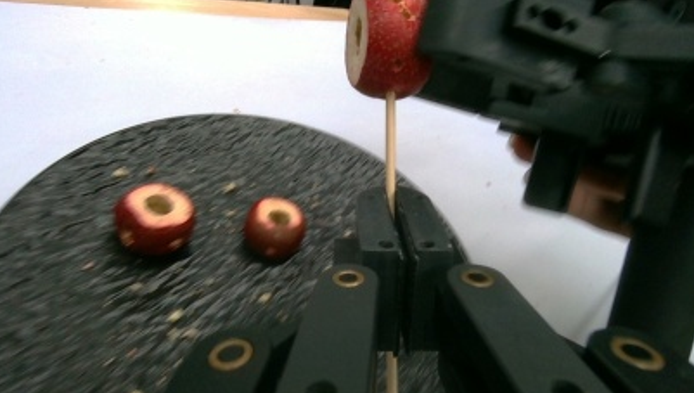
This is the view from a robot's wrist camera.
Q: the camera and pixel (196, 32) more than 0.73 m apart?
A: no
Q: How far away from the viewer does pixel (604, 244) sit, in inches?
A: Roughly 11.8 in from the viewpoint.
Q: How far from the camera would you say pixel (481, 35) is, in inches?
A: Roughly 3.5 in from the viewpoint.
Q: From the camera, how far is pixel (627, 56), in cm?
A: Around 8.6 cm.
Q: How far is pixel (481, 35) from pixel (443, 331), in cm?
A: ~6.9 cm
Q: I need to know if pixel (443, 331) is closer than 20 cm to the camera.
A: yes
